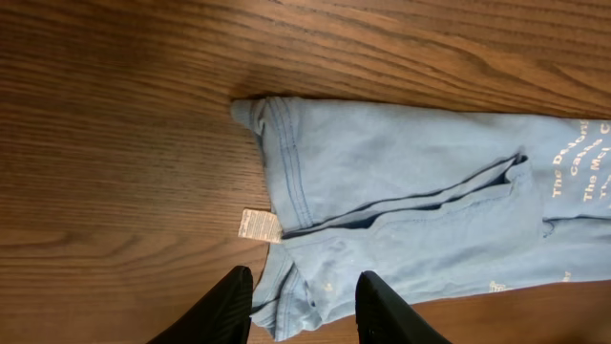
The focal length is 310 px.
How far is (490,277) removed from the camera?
1.005 feet

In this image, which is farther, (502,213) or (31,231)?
(502,213)

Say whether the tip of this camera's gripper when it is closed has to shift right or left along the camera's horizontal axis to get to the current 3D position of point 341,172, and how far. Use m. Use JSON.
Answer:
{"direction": "right", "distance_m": 0.024}

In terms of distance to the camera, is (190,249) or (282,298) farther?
(282,298)

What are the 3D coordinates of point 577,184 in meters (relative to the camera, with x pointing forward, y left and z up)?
(0.265, -0.233, -0.010)

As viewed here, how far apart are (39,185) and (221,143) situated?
108mm

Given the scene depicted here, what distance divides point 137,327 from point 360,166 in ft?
0.747

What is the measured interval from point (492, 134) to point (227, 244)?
0.203 m

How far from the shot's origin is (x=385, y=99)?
0.194 m

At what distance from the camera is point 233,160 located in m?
0.195

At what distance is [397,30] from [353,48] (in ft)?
0.087

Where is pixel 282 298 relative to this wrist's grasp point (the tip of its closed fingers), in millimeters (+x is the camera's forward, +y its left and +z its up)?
(165, 20, -72)

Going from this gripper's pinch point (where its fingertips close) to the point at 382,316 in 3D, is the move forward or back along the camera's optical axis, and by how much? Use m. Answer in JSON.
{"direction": "back", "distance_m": 0.028}

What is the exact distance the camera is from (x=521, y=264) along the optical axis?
30.6 centimetres

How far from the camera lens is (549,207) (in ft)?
0.878

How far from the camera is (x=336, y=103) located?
182 millimetres

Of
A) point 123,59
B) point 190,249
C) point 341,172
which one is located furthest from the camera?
point 190,249

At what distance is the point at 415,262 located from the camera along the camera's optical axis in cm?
25.8

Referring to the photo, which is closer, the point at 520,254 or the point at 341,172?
the point at 341,172

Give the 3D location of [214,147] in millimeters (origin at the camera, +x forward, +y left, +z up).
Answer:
(189, 56, 15)

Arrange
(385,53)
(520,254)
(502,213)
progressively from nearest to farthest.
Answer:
(385,53) < (502,213) < (520,254)

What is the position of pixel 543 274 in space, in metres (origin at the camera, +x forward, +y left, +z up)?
(0.325, -0.251, -0.108)

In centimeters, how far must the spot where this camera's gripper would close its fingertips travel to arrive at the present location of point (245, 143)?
11.5

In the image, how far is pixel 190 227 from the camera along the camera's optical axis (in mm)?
216

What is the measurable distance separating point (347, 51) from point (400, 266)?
178 millimetres

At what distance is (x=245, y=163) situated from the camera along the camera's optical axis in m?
0.198

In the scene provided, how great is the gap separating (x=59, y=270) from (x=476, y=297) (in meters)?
0.384
